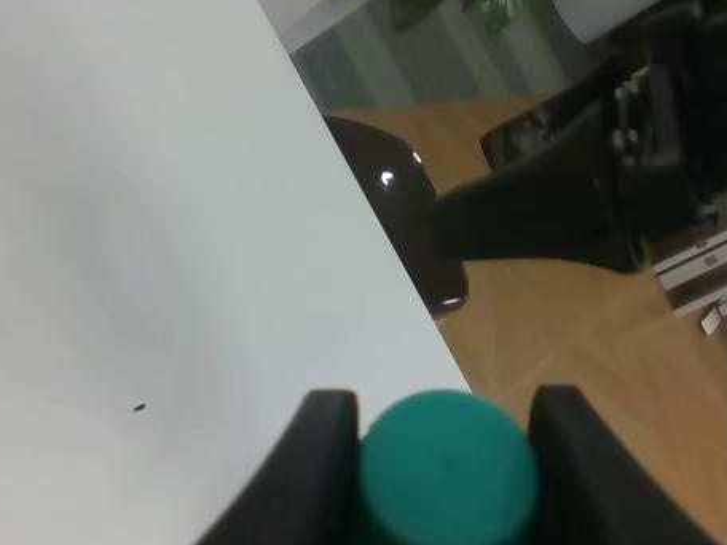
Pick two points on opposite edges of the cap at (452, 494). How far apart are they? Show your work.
Real size ≈ 2.0 cm
Edges: (361, 494), (538, 494)
Size in pixels = 538 - 361 = 177 px
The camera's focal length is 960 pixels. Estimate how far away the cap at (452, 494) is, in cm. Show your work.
Depth = focal length × real size / size in pixels = 960 × 2.0 / 177 = 10.8 cm
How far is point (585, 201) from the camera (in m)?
0.269
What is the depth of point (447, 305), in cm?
126.4
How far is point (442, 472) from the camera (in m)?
0.108
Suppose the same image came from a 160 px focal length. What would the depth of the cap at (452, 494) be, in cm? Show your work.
Depth = focal length × real size / size in pixels = 160 × 2.0 / 177 = 1.8 cm
